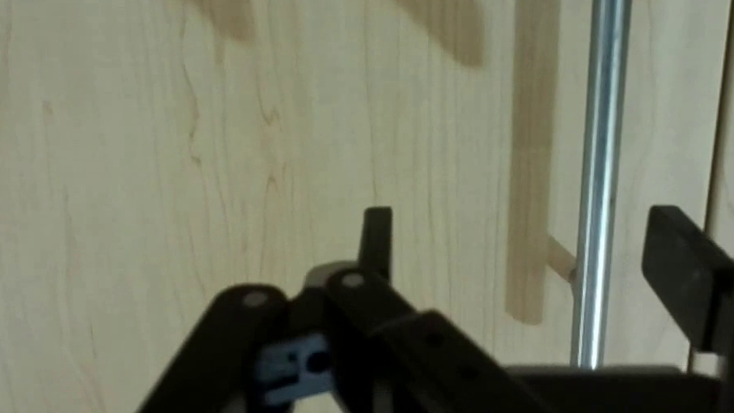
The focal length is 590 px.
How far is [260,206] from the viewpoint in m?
0.254

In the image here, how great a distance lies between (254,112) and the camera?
242 mm

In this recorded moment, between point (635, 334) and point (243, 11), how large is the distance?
20.2cm

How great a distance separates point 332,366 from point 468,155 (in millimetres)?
129

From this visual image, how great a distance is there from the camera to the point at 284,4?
0.226 metres

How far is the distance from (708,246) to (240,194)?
0.591ft

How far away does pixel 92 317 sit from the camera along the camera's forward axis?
0.951 ft

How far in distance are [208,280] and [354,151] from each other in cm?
9.1

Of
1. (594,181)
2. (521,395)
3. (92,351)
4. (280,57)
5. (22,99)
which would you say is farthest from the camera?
(92,351)

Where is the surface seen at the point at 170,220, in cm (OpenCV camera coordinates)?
(-8.5, 0.6, 26.5)

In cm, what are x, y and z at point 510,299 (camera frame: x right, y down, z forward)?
(5.9, 3.8, 24.3)

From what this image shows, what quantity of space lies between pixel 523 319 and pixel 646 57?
11.4 centimetres

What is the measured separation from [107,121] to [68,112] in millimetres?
18

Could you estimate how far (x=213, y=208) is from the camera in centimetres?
25.9

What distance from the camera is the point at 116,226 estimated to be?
0.892 ft

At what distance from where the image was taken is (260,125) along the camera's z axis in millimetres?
243

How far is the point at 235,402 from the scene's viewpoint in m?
0.090

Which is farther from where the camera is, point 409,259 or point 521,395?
point 409,259

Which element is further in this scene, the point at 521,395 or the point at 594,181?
the point at 594,181

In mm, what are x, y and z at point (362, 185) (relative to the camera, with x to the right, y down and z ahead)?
(-1, -9, 242)

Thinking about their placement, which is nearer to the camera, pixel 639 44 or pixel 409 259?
pixel 639 44

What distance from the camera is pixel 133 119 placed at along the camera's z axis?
254 mm

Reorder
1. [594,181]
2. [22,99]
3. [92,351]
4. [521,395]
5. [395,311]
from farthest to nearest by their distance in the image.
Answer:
[92,351]
[22,99]
[594,181]
[395,311]
[521,395]
